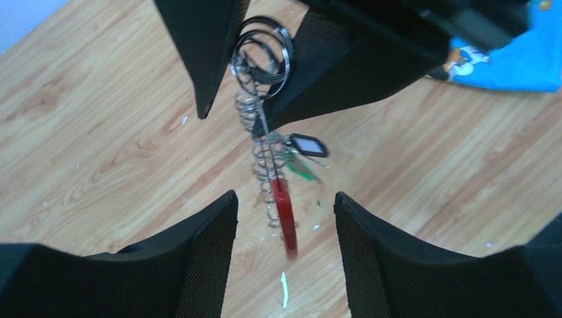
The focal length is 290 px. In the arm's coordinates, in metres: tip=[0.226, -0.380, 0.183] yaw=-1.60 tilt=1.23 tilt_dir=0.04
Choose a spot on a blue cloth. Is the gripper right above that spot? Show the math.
Blue cloth: at (521, 66)
Where the gripper would land: (316, 232)
Offset right in the picture ≈ 0.213 m
Offset up in the picture ≈ 0.159 m
Picture right, in the arm's axes = (cos(yaw), sin(yaw)) = (cos(-1.60), sin(-1.60)) = (-0.029, -1.000)
Picture up, in the arm's axes = (-sin(yaw), cos(yaw)) = (1.000, -0.029)
Move = offset right · picture right + offset up · picture up = 0.213 · (-0.029, -1.000) + 0.159 · (1.000, -0.029) = (0.153, -0.218) m
Goal = tip + move = (0.226, -0.380) + (0.153, -0.218) = (0.379, -0.598) m
Length of the move = √(0.153² + (-0.218)²) = 0.266 m
Lined up (within 0.02 m)? 0.266 ≥ 0.02, so no
